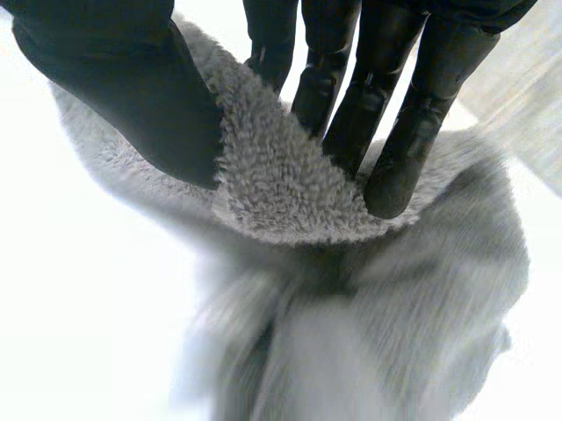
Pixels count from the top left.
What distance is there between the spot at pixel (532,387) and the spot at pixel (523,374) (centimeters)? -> approximately 1.0 cm
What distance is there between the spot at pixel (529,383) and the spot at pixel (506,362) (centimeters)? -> approximately 2.3 cm
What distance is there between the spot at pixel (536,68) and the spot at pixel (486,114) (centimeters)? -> approximately 9.7 cm
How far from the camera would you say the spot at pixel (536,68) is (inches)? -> approximately 22.3 in
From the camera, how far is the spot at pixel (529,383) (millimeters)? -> approximately 288 mm
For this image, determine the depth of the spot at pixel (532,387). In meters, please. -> approximately 0.287 m
